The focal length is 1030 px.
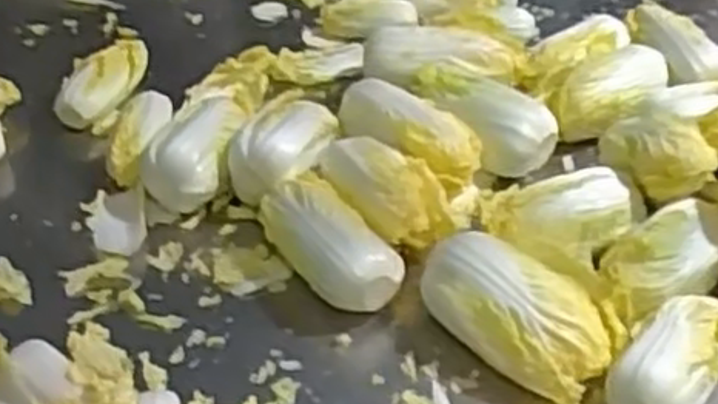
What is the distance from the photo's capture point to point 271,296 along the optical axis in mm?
841

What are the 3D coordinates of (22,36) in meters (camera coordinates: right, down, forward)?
(-0.387, -0.190, 1.180)

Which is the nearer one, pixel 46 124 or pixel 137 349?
pixel 137 349

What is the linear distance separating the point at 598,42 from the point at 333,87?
0.28 metres

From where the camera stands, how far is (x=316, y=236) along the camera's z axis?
2.697 ft

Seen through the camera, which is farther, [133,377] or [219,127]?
[219,127]

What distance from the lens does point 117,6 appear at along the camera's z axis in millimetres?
1224

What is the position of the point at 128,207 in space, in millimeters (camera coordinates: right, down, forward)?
(-207, 5, 920)

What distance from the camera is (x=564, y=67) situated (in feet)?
3.42

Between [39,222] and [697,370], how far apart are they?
0.56m

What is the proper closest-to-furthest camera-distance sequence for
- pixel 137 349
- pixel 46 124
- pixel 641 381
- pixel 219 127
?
pixel 641 381 < pixel 137 349 < pixel 219 127 < pixel 46 124

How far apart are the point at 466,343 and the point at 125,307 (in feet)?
0.90

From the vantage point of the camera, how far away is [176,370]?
30.48 inches

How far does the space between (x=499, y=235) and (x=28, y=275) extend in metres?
0.39

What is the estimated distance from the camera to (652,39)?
3.514 feet

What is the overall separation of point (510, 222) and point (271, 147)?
0.718 feet

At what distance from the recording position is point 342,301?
813mm

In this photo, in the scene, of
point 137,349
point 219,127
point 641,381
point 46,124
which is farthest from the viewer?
point 46,124

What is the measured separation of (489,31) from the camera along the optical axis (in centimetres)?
108.4

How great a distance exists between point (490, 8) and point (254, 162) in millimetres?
389

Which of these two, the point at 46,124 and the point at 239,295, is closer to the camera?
the point at 239,295

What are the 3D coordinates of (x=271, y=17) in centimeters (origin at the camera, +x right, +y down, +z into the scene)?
(-10.3, -21.6, 121.8)

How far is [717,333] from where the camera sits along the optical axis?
74.4 centimetres
